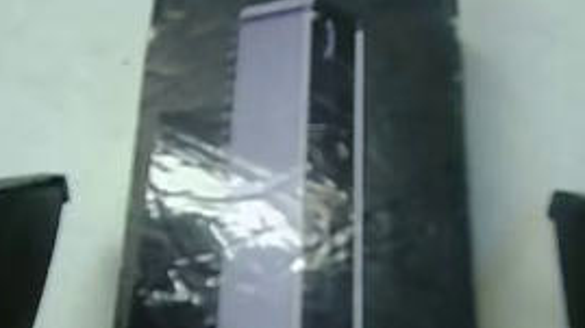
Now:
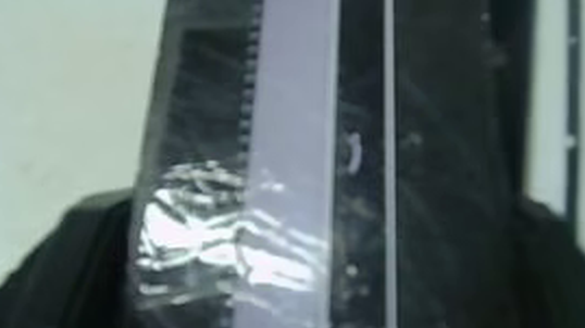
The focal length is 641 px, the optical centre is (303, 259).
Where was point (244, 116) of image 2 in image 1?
moved
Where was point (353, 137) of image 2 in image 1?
moved
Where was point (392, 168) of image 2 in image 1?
moved
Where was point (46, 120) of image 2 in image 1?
out of view
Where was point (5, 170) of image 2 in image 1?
out of view
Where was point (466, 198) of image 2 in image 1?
moved
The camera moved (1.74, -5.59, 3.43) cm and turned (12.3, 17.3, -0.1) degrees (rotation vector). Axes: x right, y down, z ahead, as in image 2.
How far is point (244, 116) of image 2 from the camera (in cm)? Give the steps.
Same point in image 1: it moved, so can't triangulate
Depth by eye: about 9.6 cm
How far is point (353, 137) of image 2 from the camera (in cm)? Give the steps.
Same point in image 1: it moved, so can't triangulate
Depth by eye: about 9.3 cm
